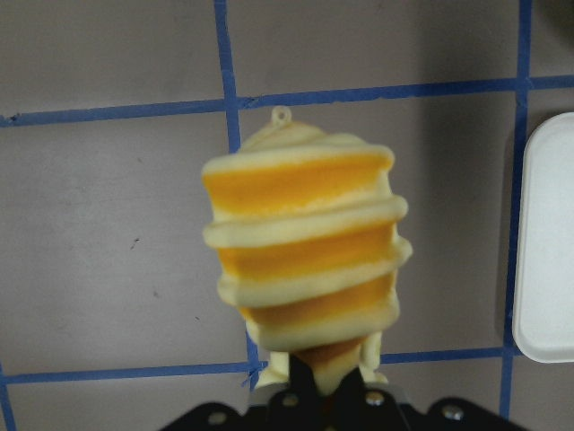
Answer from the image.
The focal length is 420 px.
So how much further back is the spot at pixel <290, 74> than the spot at pixel <273, 241>, then (centimeters)? Answer in a sentence.

The depth of the spot at pixel <290, 74> exceeds that of the spot at pixel <273, 241> by 22.1 centimetres.

Figure out whether the spot at pixel <129, 125> or the spot at pixel <375, 379> is nearer the camera. Answer in a sentence.

The spot at pixel <375, 379> and the spot at pixel <129, 125> differ in depth, and the closer of them is the spot at pixel <375, 379>.

How far is the spot at pixel <308, 191> from where the picture was taken (centimeters)? Answer in a sentence.

The range from the camera to the spot at pixel <308, 191> is 11.9 centimetres.

What's the camera-distance offset of the spot at pixel <239, 73> beyond the spot at pixel <314, 272> (centimeters)? Answer in a sentence.

The extra depth of the spot at pixel <239, 73> over the spot at pixel <314, 272> is 21.8 centimetres.

